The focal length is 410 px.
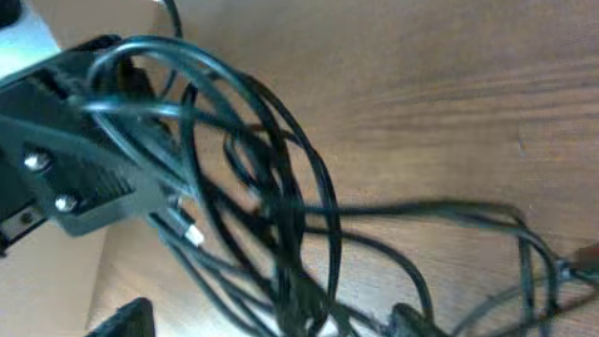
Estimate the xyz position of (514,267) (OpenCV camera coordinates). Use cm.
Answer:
(12.7, 5.9, 24.8)

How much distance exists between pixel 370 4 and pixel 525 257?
10.60 inches

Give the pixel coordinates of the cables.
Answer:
[291, 216]

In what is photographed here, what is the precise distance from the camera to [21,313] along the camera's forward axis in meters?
0.80

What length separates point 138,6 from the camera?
97.8 centimetres

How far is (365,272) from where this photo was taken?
1.082 ft

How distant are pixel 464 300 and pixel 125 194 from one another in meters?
0.22

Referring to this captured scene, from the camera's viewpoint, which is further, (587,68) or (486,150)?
(486,150)

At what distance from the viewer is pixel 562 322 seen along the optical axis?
0.22 metres

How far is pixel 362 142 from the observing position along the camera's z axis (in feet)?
1.20

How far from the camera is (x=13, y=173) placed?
0.16 m

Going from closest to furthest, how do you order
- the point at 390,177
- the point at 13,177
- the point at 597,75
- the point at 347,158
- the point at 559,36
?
1. the point at 13,177
2. the point at 597,75
3. the point at 559,36
4. the point at 390,177
5. the point at 347,158

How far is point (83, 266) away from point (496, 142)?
89.6 centimetres

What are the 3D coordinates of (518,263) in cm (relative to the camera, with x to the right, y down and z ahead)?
(12.9, 5.6, 24.7)

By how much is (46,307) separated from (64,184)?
2.817ft

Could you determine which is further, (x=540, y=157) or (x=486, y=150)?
(x=486, y=150)

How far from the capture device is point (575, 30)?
25.3 centimetres

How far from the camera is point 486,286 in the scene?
0.845ft
